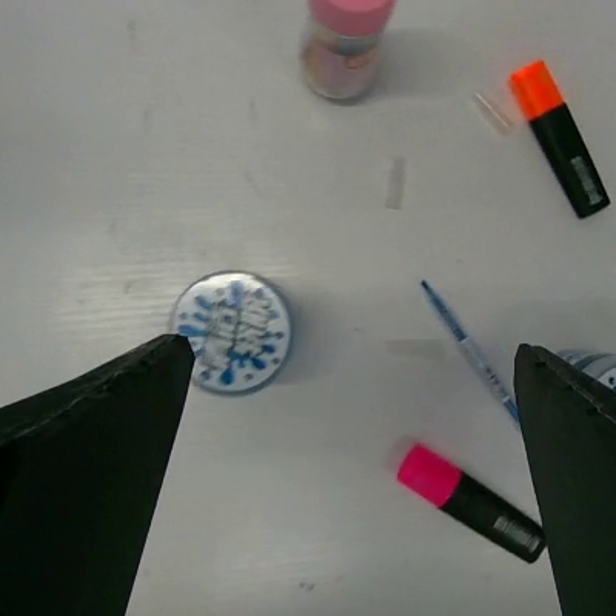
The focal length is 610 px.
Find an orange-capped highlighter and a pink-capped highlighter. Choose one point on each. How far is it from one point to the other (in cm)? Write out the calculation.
Orange-capped highlighter: pixel (561, 134), depth ≈ 38.7 cm
Pink-capped highlighter: pixel (467, 498), depth ≈ 36.8 cm
Offset across the image ≈ 23.5 cm
Depth offset = 38.7 - 36.8 = 1.9 cm
Distance = √(offset across the image² + depth offset²) = √(23.5² + 1.9²) = 23.6 cm
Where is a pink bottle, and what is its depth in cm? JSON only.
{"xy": [348, 6], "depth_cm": 26.6}
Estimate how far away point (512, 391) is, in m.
0.390
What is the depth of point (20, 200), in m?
0.356
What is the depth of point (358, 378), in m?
0.378
